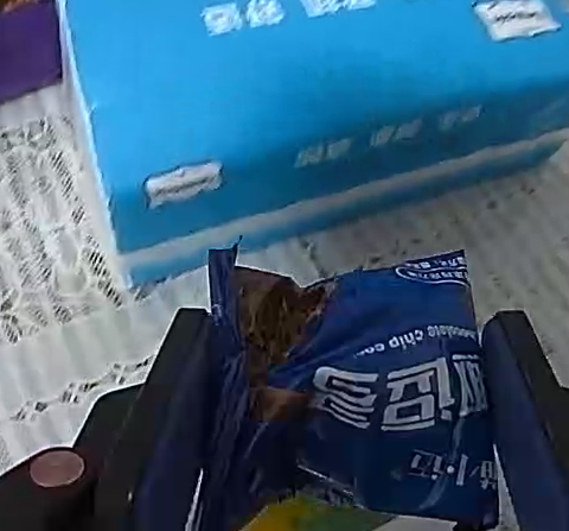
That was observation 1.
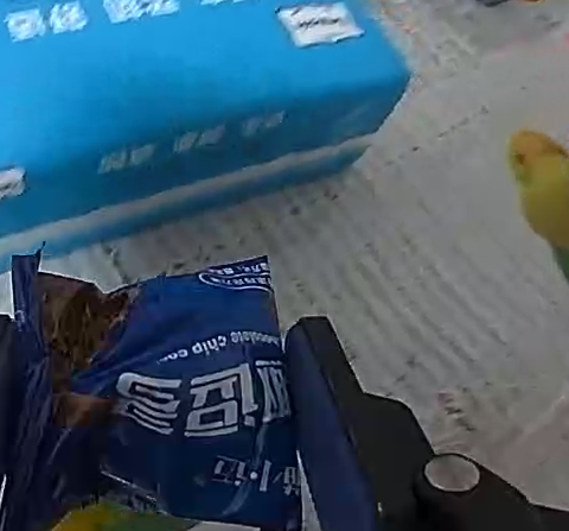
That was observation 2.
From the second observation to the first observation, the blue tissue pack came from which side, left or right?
left
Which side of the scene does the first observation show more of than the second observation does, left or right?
left
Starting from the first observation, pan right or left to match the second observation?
right
